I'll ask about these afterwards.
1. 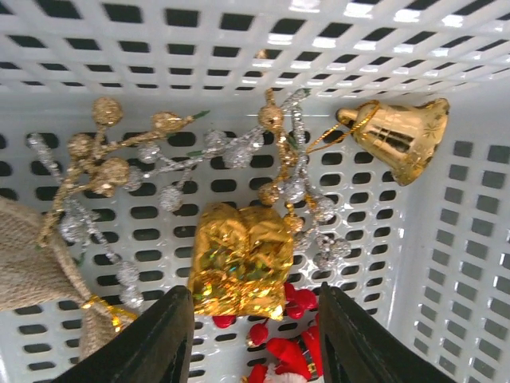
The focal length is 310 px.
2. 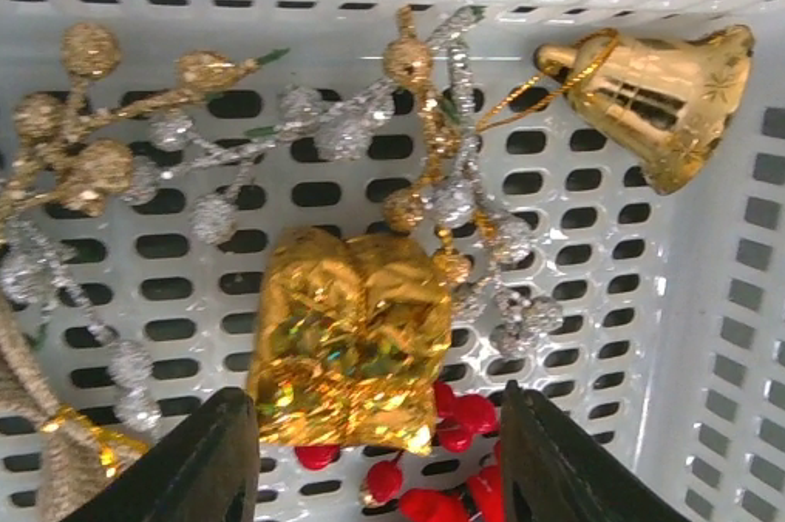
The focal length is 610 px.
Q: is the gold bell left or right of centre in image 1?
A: right
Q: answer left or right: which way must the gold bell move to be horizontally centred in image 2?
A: left
